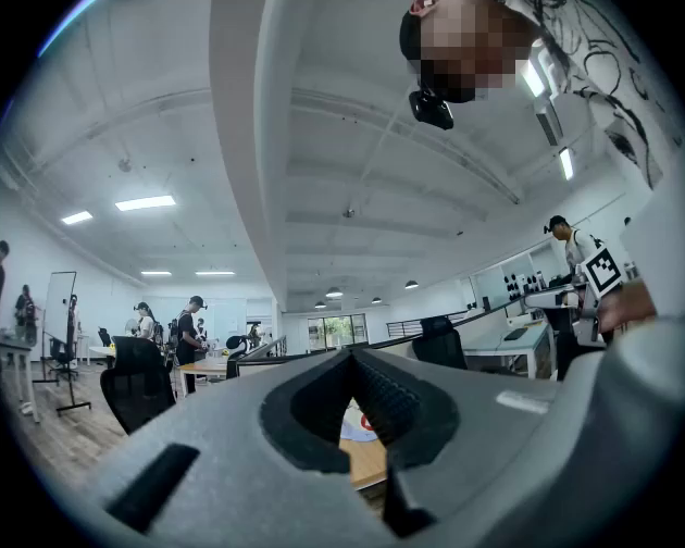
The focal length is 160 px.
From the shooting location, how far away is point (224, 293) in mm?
4675

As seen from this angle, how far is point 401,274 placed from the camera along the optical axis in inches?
268.14

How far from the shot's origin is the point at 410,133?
5.623ft

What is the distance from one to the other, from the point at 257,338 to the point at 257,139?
5.319 m

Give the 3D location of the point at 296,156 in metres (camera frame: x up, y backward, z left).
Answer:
(1.816, -2.162, 0.723)

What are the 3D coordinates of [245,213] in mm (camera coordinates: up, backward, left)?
(513, -1245, 834)

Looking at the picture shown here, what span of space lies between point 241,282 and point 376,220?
464.3 cm

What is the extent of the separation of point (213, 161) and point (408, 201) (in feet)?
12.454

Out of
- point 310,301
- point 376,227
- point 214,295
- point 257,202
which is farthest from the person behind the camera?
point 310,301

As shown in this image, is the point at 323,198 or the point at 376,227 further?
the point at 376,227

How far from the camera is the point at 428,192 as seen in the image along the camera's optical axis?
311.0 cm

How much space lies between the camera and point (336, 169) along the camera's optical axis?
8.178ft

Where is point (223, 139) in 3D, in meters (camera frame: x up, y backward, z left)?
(0.722, -0.624, 0.651)

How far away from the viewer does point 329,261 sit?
5299 millimetres

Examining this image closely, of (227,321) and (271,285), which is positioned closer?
(271,285)

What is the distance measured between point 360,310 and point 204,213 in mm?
6152

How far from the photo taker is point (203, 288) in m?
4.396

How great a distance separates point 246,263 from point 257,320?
1844 millimetres

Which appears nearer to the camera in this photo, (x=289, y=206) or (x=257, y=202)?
(x=257, y=202)

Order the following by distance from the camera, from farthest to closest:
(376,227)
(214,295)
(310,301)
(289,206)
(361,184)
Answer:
(310,301) → (214,295) → (376,227) → (289,206) → (361,184)

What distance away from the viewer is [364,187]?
2916mm

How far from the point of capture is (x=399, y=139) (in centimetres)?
197.6

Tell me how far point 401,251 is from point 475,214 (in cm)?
263.1
